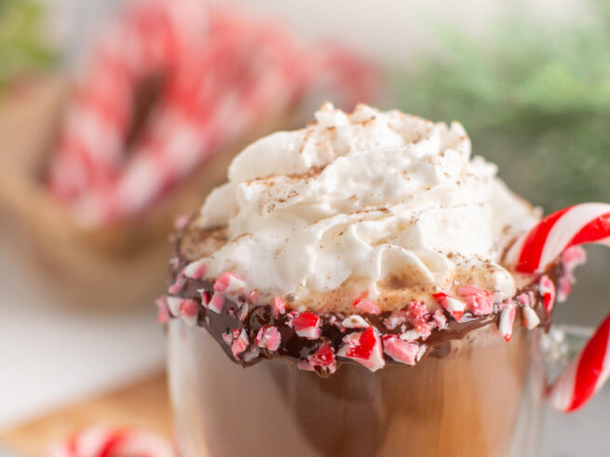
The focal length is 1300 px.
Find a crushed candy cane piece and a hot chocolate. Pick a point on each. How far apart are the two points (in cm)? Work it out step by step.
Crushed candy cane piece: at (363, 349), depth ~ 27.3 cm
Hot chocolate: at (354, 371), depth ~ 28.5 cm
Offset in the image plane ~ 0.5 cm
Depth offset = 28.5 - 27.3 = 1.2 cm
Straight-line distance = sqrt(offset in the image plane**2 + depth offset**2) = sqrt(0.5**2 + 1.2**2) = 1.3 cm
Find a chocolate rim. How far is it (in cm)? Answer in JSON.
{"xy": [345, 330], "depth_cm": 27.5}
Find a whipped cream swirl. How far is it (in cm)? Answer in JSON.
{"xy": [365, 212], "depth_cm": 28.9}
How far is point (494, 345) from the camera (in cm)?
29.3
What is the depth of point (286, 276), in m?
0.283
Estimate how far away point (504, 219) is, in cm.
30.9
